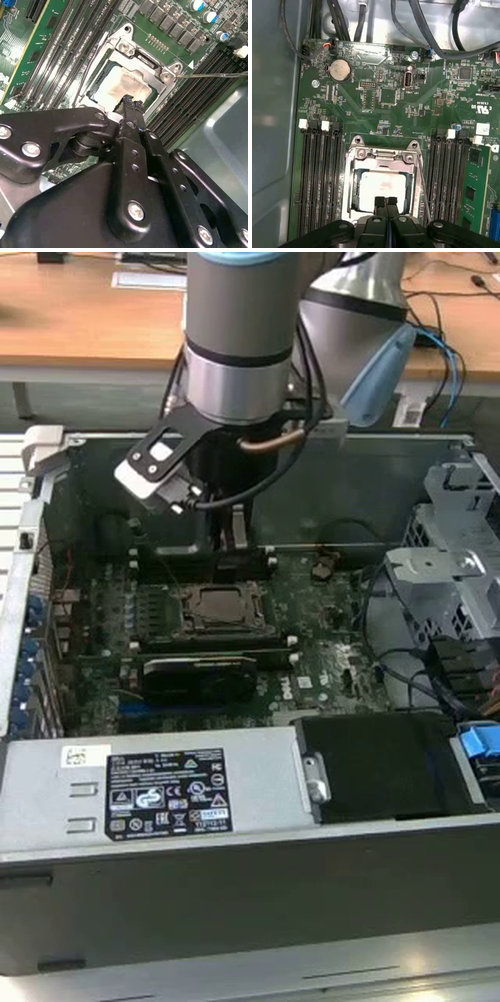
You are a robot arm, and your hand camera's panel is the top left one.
Q: I need to know which of point (73, 8) and point (241, 83) is farther from the camera.
A: The farther one is point (241, 83).
Q: How far is point (95, 135) from me, looking through this camera?
A: It's 10.8cm away.
Q: Is the distance from the camera to point (171, 138) smaller than the distance from the camera to point (43, 21)?
A: No.
Q: How far is point (7, 20) from me, looking through this camera?
A: Maybe 15.8cm.
Q: How much distance separates the camera from point (166, 215)?
A: Close to 7.6cm.
